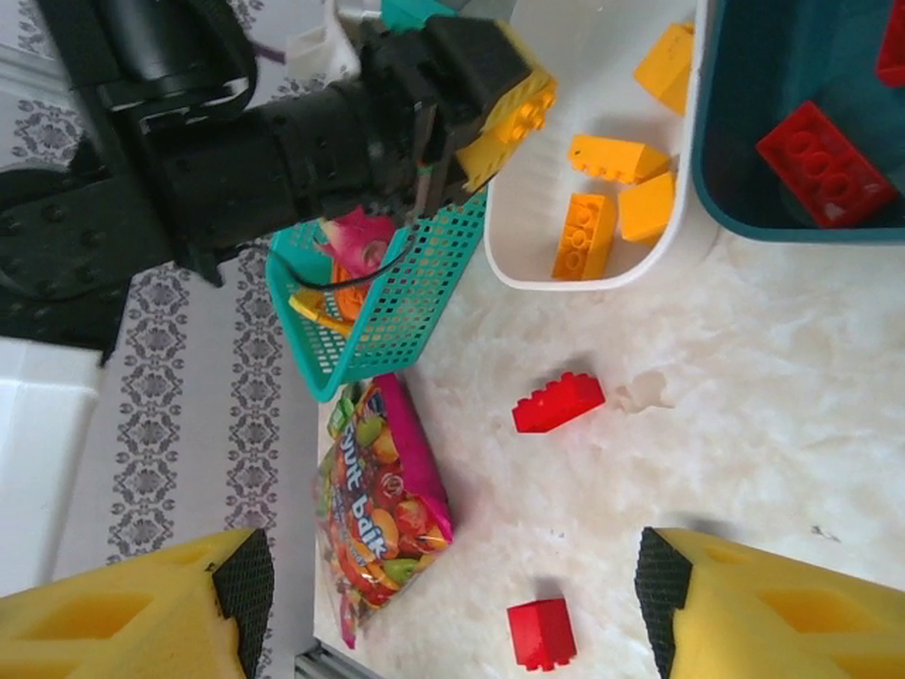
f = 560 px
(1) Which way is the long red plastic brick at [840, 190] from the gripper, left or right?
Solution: right
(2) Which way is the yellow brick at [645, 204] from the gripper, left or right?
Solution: right
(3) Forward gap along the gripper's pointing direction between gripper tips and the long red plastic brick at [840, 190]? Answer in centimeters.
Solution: approximately 21.0 cm
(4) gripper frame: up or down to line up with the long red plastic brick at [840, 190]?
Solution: up
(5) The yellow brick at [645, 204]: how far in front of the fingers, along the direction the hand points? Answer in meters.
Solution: approximately 0.283 m
